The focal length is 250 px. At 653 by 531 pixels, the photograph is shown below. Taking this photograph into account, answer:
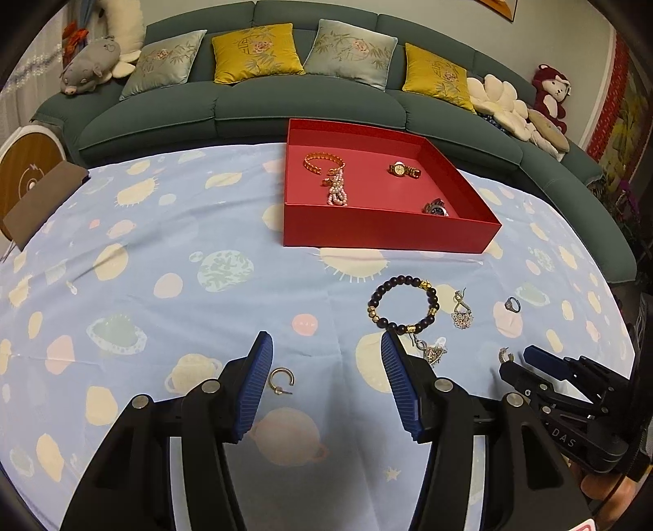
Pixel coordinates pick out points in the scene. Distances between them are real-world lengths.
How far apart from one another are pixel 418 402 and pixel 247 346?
0.131 metres

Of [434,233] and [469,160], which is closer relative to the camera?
[434,233]

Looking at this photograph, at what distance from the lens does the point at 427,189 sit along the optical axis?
0.345m

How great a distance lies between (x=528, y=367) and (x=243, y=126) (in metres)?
0.955

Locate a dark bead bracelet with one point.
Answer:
(404,304)

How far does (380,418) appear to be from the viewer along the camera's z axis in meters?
0.149

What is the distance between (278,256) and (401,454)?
189 mm

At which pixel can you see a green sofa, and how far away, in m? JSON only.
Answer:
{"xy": [286, 102], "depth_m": 0.711}

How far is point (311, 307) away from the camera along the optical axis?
197 mm

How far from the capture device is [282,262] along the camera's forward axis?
222mm

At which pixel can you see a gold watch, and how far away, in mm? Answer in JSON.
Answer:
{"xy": [404, 170], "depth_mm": 354}

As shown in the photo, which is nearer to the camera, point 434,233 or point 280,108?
point 434,233

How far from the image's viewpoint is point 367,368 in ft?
0.563

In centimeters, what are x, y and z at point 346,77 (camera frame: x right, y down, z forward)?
(8.7, -93.2, 93.3)

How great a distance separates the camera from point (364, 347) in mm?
182

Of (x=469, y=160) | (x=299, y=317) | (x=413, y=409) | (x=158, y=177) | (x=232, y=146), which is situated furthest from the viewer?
(x=469, y=160)

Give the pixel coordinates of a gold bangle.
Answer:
(323, 163)

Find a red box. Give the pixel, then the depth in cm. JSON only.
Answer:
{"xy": [384, 233], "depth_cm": 23.0}

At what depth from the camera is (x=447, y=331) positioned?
0.198 metres

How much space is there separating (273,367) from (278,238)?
0.124 meters

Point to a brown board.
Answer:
(45,196)

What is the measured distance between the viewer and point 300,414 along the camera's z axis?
145 millimetres

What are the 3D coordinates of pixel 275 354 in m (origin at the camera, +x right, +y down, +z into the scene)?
(-0.037, 0.057, 0.170)
